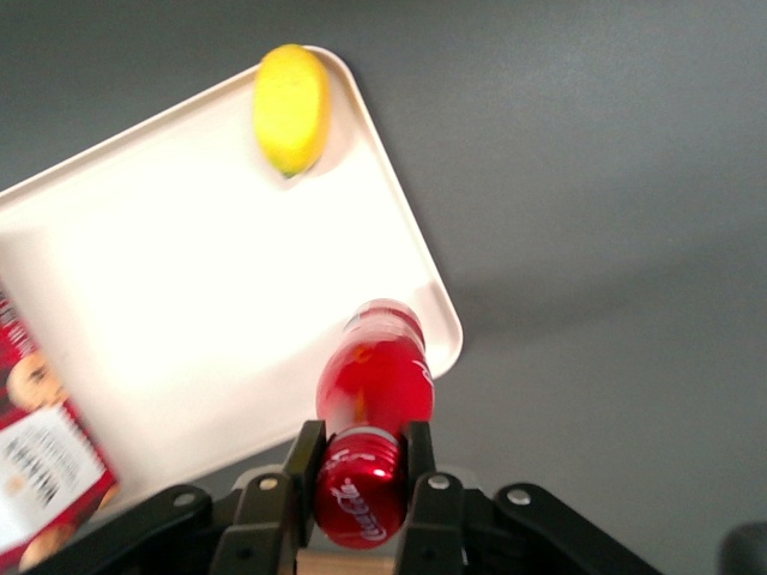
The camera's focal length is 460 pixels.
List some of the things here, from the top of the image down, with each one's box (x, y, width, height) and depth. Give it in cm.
white tray: [0, 47, 463, 461]; 36.5 cm
red cookie box: [0, 286, 117, 287]; 33.2 cm

